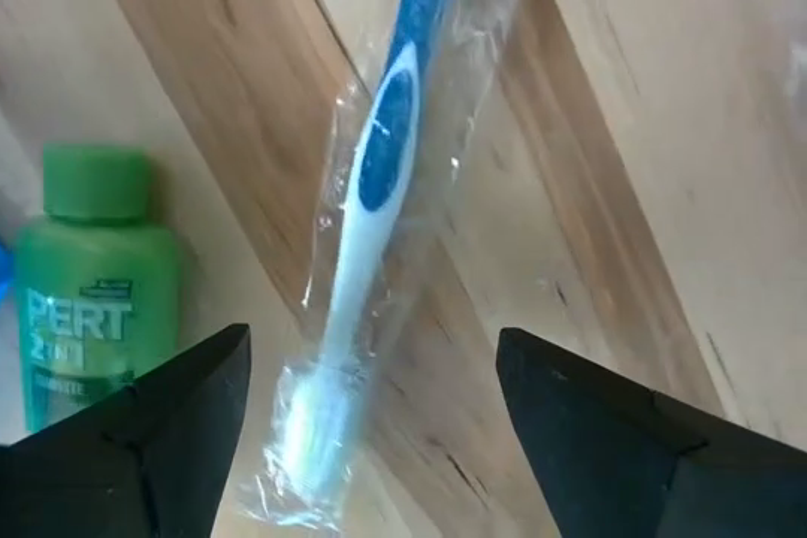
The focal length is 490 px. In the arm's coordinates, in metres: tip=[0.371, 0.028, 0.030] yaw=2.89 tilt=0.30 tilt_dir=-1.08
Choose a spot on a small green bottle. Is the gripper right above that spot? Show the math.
Small green bottle: at (96, 256)
Where the gripper would land: (385, 339)
Offset right in the picture ≈ -0.061 m
Offset up in the picture ≈ 0.023 m
Picture right, in the arm's axes = (cos(yaw), sin(yaw)) = (cos(2.89), sin(2.89)) = (-0.969, 0.249)
Picture up, in the arm's axes = (-sin(yaw), cos(yaw)) = (-0.249, -0.969)
Move = offset right · picture right + offset up · picture up = -0.061 · (-0.969, 0.249) + 0.023 · (-0.249, -0.969) = (0.053, -0.037) m
Target = tip + move = (0.371, 0.028) + (0.053, -0.037) = (0.424, -0.009) m
Distance to move = √(0.053² + (-0.037)²) = 0.065 m
Lined up (within 0.02 m)? 0.065 ≥ 0.02, so no
